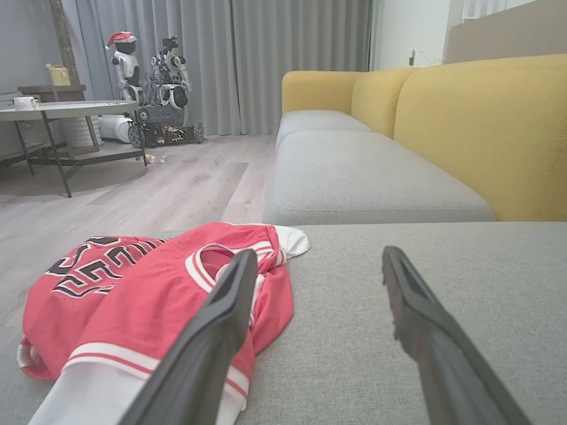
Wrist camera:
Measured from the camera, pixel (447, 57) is 1.730 m away.
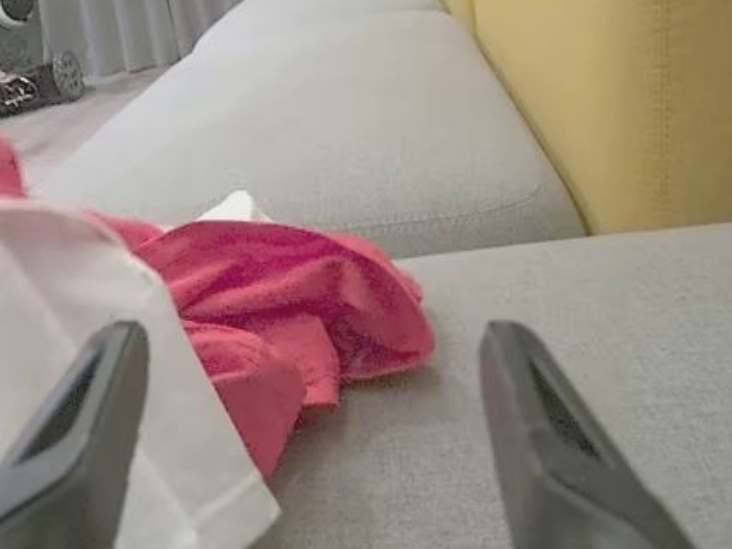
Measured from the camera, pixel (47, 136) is 2.782 m away.
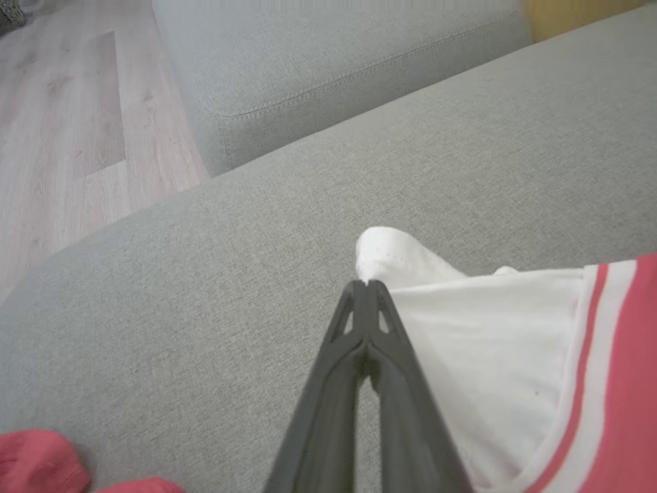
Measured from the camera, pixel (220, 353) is 0.208 m away.
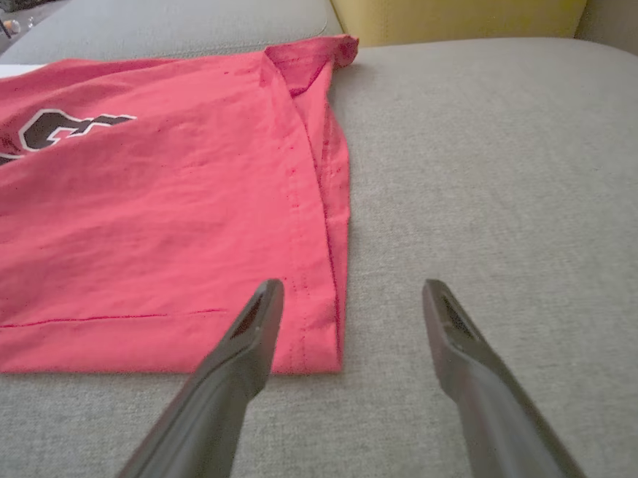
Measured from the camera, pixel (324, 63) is 0.276 m away.
